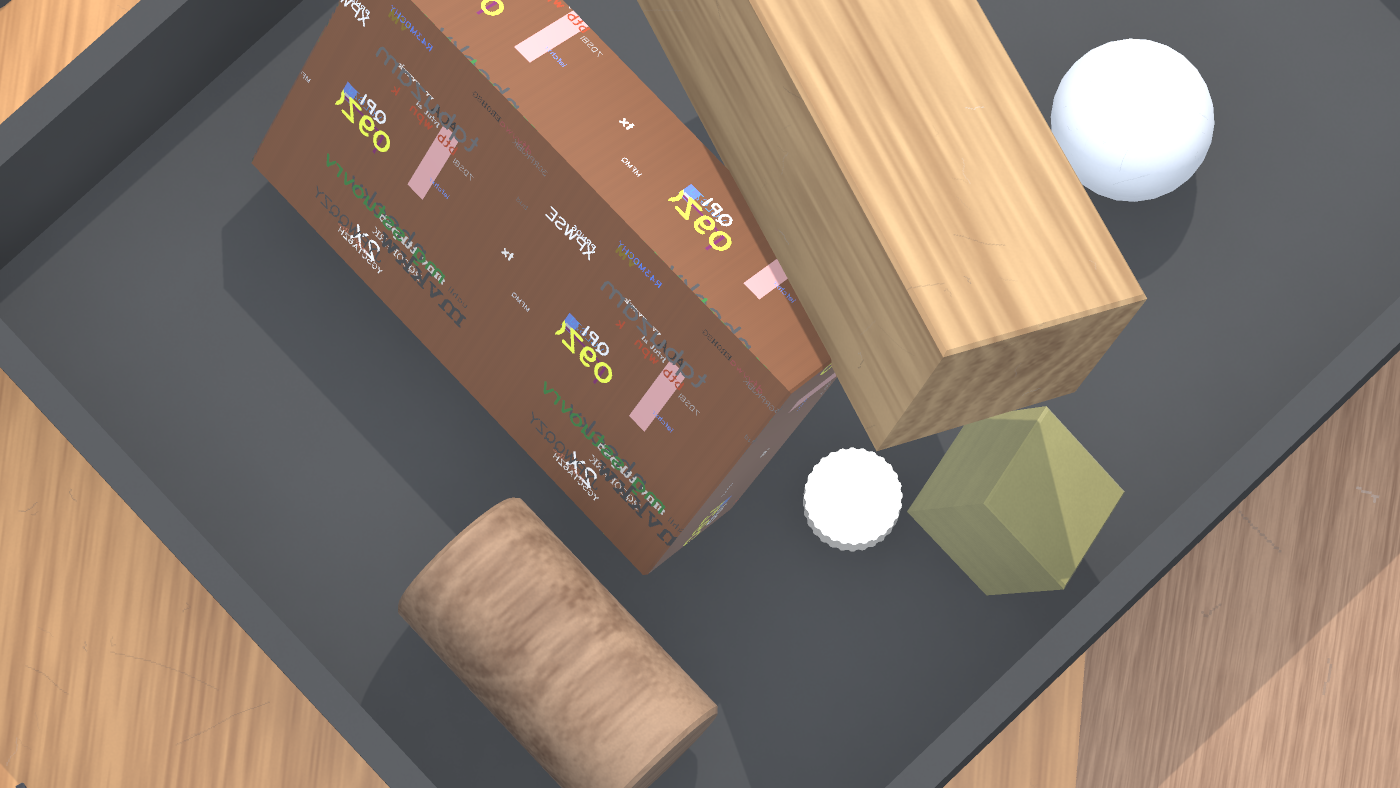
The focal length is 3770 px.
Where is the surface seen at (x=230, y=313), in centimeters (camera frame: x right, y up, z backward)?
(-13.4, 2.3, -107.5)

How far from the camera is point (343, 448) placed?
1.067m

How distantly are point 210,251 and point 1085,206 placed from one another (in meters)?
0.263

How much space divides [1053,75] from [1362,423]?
0.438 ft

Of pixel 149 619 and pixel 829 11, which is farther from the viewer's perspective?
pixel 149 619

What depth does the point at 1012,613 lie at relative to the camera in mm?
1058

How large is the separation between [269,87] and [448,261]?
9.7cm

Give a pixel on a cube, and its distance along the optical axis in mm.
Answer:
[1017, 502], 1014 mm

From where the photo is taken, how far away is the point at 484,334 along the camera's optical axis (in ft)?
3.385

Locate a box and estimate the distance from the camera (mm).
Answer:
(555, 252), 999 mm

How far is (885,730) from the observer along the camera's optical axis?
3.451 ft

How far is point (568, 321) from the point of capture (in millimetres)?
1008

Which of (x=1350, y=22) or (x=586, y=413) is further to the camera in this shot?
(x=1350, y=22)

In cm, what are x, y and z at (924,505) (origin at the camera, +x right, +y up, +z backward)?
(6.1, -3.1, -103.1)

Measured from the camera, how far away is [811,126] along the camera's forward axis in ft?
3.151

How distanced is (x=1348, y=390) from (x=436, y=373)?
10.14 inches

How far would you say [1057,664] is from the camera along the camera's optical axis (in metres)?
0.983

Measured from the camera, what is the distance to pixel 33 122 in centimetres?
101.1
